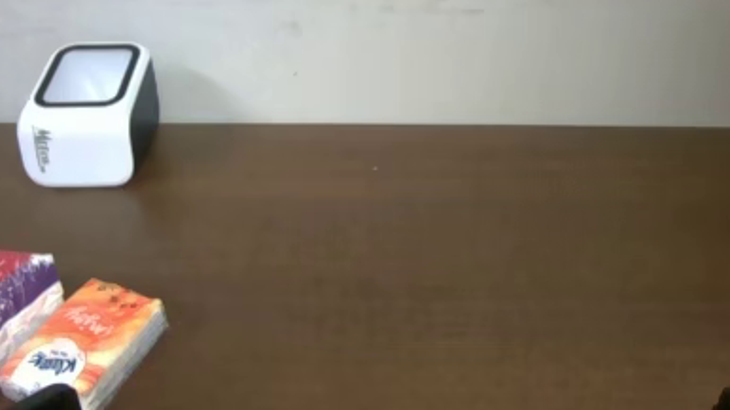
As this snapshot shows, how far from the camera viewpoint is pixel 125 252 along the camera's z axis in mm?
440

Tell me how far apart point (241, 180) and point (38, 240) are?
0.524 ft

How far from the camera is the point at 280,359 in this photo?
34.5cm

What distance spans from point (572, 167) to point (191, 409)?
38.3 centimetres

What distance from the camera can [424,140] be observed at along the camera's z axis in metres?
0.598

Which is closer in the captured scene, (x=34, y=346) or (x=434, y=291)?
(x=34, y=346)

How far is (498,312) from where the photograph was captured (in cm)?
37.4

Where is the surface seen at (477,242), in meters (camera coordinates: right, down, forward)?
(0.082, 0.027, 0.441)

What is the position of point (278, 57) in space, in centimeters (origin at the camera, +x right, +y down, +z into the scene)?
(-8.3, -14.4, 60.2)

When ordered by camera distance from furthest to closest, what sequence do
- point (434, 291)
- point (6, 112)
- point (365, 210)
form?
point (6, 112) → point (365, 210) → point (434, 291)

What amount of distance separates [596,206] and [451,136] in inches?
6.65

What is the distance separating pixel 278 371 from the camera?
0.338 metres

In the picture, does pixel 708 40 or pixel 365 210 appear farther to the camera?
pixel 708 40

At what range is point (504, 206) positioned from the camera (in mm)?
486

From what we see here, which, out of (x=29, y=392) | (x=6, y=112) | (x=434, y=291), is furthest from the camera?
(x=6, y=112)

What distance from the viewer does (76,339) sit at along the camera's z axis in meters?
0.320

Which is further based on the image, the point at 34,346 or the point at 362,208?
the point at 362,208

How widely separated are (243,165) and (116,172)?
105 mm

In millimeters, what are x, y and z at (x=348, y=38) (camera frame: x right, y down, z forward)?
(-15, -160, 590)

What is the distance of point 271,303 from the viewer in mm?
388

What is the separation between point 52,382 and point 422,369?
0.186 m

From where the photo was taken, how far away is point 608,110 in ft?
2.014

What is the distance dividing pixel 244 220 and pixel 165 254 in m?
0.066
